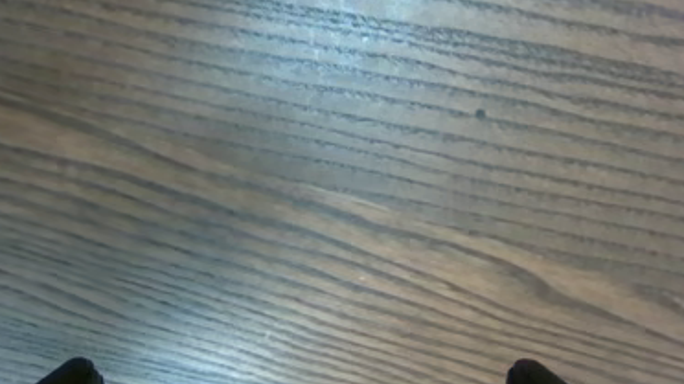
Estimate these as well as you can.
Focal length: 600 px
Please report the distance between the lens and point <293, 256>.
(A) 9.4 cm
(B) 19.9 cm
B
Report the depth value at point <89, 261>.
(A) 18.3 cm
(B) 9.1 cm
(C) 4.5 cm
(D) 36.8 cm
A
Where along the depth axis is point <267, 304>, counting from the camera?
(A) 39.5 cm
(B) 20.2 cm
B
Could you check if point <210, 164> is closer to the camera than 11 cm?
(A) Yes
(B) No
B
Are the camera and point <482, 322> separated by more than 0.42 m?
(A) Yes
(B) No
B
